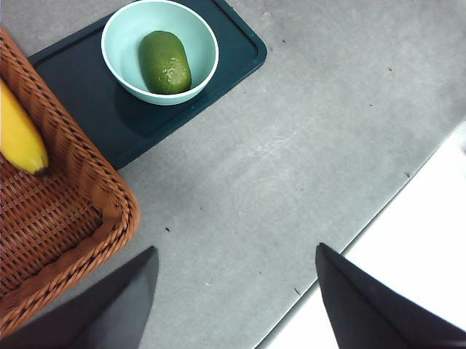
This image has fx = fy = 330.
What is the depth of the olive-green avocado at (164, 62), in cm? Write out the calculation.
True size ~ 5.4 cm
Edge pixels: (140, 68), (186, 57)
Size in the image = sqrt((186 - 140)**2 + (68 - 57)**2) = 47 px
Depth = focal length * true size / size in the image = 330 * 5.4 / 47 = 37.9 cm
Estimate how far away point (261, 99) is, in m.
0.433
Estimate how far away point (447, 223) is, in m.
0.439
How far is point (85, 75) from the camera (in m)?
0.387
